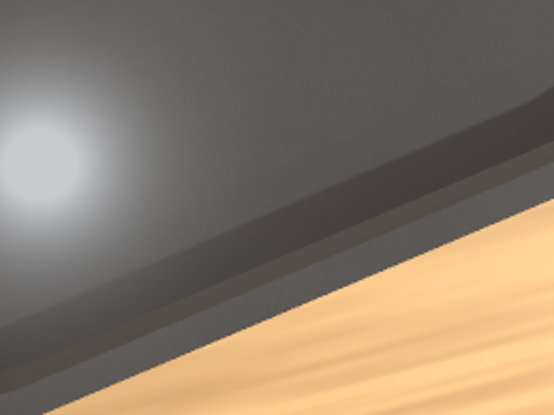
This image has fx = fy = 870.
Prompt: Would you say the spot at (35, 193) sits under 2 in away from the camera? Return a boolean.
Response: False

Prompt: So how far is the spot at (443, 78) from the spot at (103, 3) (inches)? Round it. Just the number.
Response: 2

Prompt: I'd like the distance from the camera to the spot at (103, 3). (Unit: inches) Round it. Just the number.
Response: 5

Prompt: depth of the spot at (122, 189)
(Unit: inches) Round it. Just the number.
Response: 5

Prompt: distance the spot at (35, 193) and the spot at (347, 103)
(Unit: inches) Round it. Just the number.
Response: 2

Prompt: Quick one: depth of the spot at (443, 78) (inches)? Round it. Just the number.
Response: 5

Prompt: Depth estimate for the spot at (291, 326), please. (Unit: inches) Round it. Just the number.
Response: 6

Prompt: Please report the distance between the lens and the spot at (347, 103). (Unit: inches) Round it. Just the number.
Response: 5

